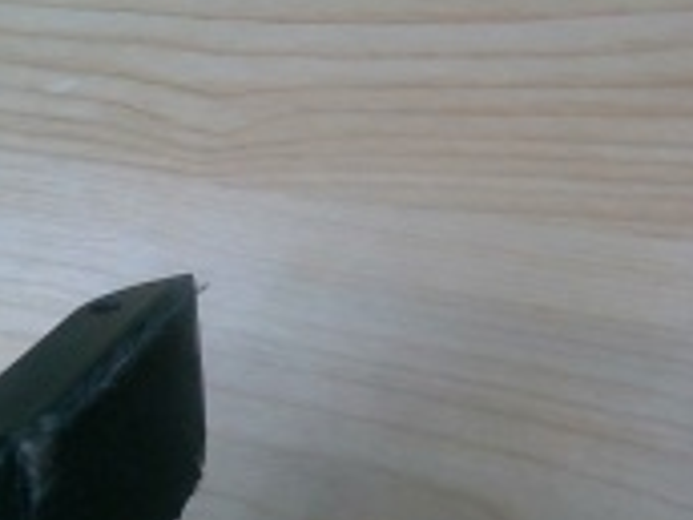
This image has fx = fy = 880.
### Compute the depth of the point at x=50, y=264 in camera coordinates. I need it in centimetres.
It's roughly 14.3 centimetres from the lens.

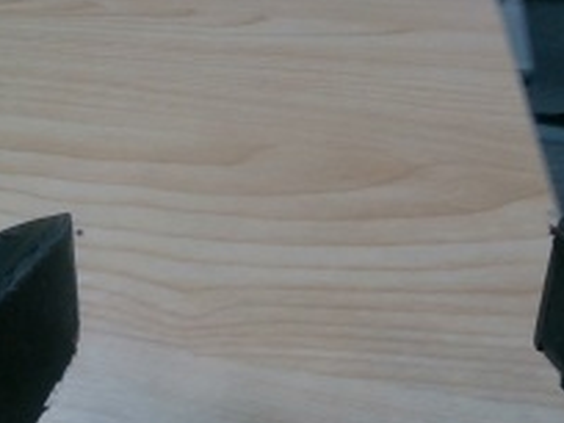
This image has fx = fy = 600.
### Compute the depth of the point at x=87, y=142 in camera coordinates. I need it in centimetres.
It's roughly 20.5 centimetres from the lens.

